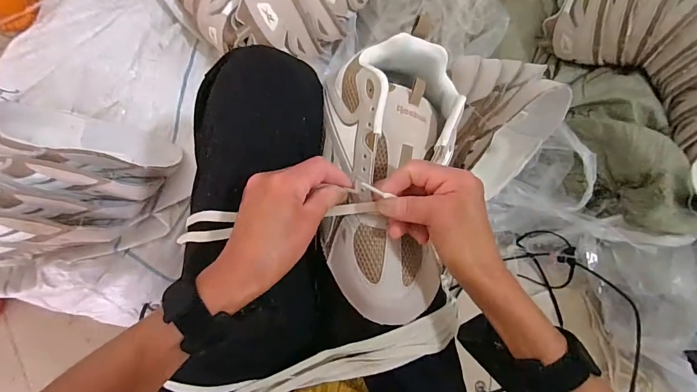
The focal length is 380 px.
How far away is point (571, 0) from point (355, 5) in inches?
12.81

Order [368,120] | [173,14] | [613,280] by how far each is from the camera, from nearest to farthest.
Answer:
[368,120]
[613,280]
[173,14]

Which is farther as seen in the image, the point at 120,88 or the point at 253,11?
the point at 120,88

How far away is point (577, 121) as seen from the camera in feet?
2.037

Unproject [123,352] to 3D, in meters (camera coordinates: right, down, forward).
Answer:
(-0.139, 0.097, 0.235)

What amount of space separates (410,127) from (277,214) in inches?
5.77

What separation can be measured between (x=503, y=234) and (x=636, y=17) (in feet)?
1.222

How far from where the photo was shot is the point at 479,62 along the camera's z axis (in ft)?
1.787

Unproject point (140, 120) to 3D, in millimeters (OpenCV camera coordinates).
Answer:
(-345, -125, 629)

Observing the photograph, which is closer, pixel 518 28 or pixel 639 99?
pixel 639 99

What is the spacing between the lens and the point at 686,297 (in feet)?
1.830

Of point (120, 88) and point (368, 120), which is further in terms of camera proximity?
point (120, 88)

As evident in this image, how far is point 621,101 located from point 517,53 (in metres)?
0.180

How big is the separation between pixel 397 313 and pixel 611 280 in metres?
0.474

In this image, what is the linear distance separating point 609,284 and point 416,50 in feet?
1.704

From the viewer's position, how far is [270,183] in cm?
26.3

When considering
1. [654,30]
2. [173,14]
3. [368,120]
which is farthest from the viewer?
[173,14]

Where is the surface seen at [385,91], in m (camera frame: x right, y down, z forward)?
(0.029, -0.082, 0.297)

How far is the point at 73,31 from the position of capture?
63.7 cm

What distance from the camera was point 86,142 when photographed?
0.609 m

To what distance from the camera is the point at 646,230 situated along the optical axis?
56.6 centimetres

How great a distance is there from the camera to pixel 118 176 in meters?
0.546

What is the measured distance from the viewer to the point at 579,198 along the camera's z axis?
624 mm
